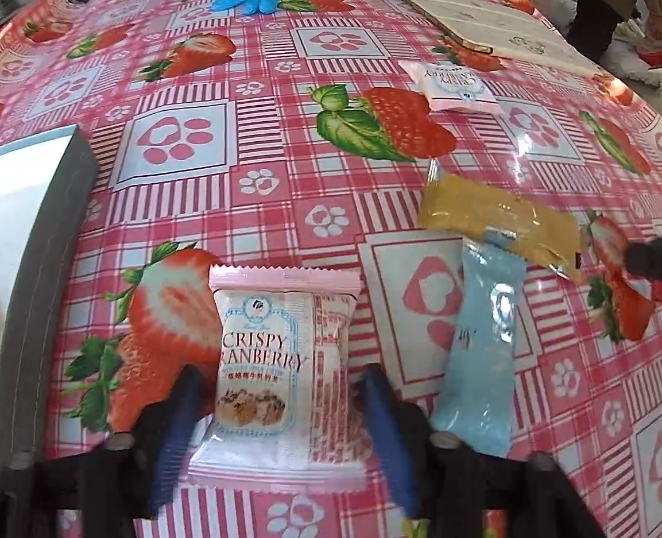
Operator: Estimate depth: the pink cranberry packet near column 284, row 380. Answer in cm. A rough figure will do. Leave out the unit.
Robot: 10
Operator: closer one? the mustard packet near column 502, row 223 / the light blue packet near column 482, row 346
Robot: light blue packet
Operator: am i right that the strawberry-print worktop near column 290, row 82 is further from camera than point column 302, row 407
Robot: Yes.
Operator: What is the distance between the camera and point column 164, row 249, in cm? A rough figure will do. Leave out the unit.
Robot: 15
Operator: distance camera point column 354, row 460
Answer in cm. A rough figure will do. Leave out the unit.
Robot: 10
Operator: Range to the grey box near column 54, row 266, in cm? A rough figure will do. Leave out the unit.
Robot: 12
